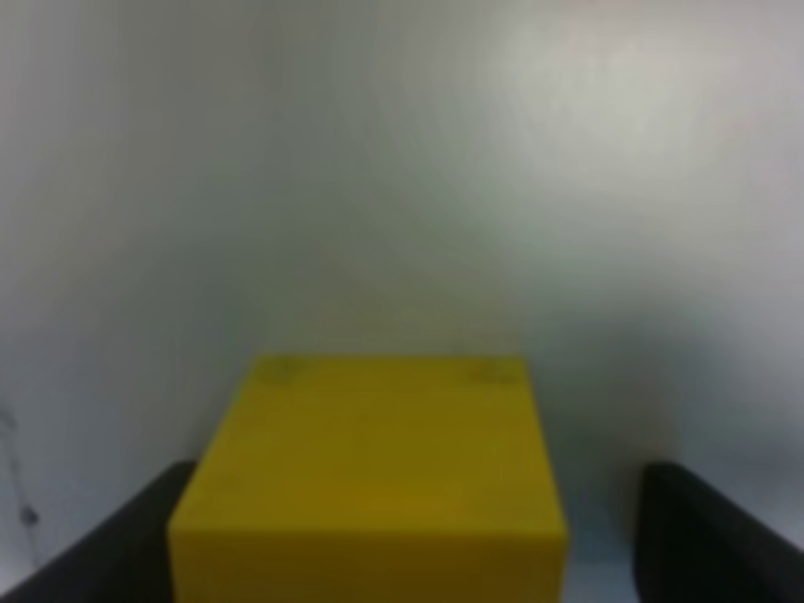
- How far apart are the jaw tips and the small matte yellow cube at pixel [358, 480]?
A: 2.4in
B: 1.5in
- B: 1.5in
